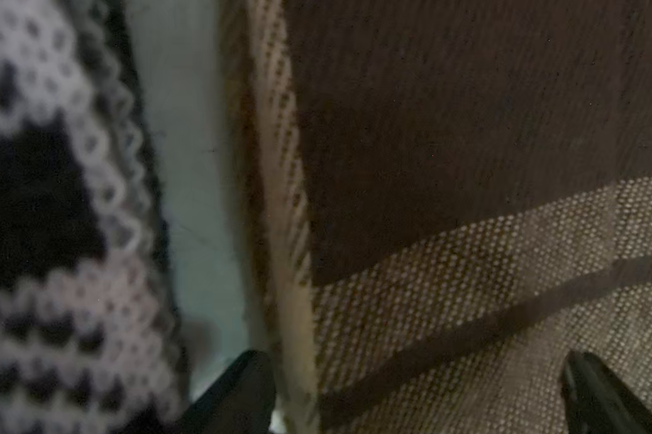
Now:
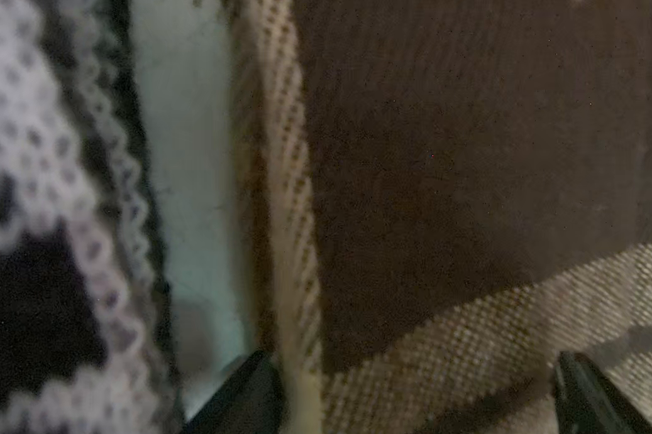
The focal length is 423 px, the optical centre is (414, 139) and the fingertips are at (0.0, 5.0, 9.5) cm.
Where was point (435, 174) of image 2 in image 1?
[415, 96]
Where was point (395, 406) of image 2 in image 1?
[384, 323]
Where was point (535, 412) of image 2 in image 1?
[524, 340]
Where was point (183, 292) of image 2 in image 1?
[179, 232]
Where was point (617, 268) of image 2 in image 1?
[599, 202]
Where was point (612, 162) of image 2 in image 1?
[589, 96]
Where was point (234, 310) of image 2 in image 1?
[230, 252]
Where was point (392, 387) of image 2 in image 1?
[380, 303]
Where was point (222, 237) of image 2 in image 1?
[215, 178]
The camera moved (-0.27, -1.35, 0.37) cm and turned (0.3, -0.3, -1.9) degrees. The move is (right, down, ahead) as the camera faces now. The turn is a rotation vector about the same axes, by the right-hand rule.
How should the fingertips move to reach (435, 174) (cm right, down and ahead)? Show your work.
Same point in image 1: (415, 96)
Lens distortion: small
Without the rotation = (415, 96) rotated by (-0.3, 0.3, 1.9) degrees = (419, 98)
Parallax in y = 98 - 174 = -76 px
Pixels from centre = 98 - 139 = -41 px
Depth = (focal length · move down - pixels from centre · move ahead) / parallax = (423 · (-1.35) - (-41) · 0.37) / (-76) = (-571.05 - (-15.17)) / (-76) = -555.88 / (-76) = 7.3 cm
Right of the camera = (x - centre x) · depth / focal length = (435 - 414) · 7.3 / 423 = 0.4 cm
Down from the camera = (y - centre y) · depth / focal length = (174 - 139) · 7.3 / 423 = 0.6 cm
From the fingertips = (right, down, depth) - fingertips = (0.4, 0.6, 7.3) - (0.0, 5.0, 9.5) = (0.4, -4.4, -2.2) cm
If I closed now, would that point be between the fingertips? no
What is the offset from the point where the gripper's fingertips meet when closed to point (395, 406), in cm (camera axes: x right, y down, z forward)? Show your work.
Same point in image 1: (384, 323)
Lens distortion: small
Without the rotation = (384, 323) rotated by (-0.3, 0.3, 1.9) degrees = (380, 325)
Parallax in y = 325 - 406 = -81 px
Pixels from centre = 325 - 139 = 186 px
Depth = (focal length · move down - pixels from centre · move ahead) / parallax = (423 · (-1.35) - 186 · 0.37) / (-81) = (-571.05 - 68.82) / (-81) = -639.87 / (-81) = 7.9 cm
Right of the camera ≈ -0.4 cm
Down from the camera ≈ 4.7 cm
From the fingertips = (right, down, depth) - fingertips = (-0.4, 4.7, 7.9) - (0.0, 5.0, 9.5) = (-0.4, -0.3, -1.6) cm
If I closed now, would that point be between the fingertips? maybe
